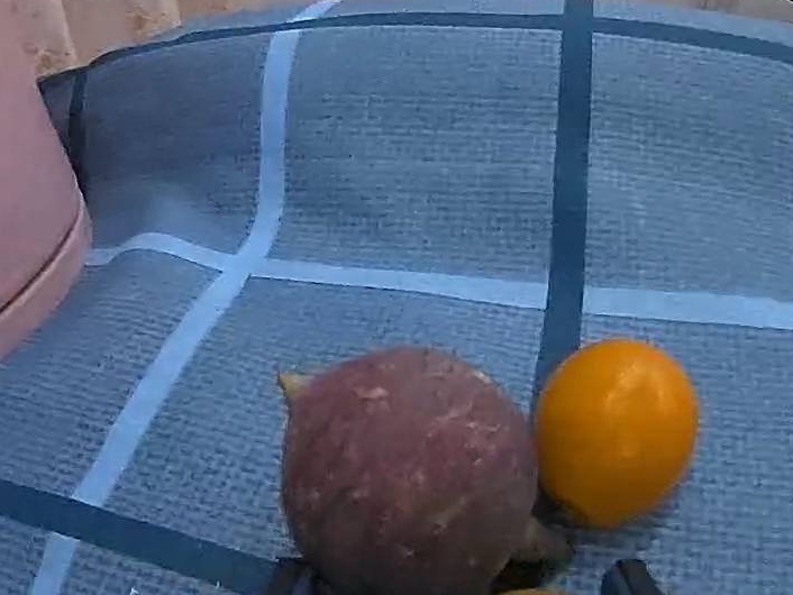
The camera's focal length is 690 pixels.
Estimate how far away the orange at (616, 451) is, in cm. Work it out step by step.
Real size ≈ 4.0 cm
Edge pixels: (616, 338), (616, 529)
Size in pixels = 529 − 338 = 191 px
Distance = focal length × real size ÷ size in pixels = 690 × 4.0 ÷ 191 = 14.5 cm
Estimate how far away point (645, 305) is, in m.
0.193
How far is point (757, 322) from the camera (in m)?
0.184
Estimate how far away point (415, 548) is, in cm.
10.5
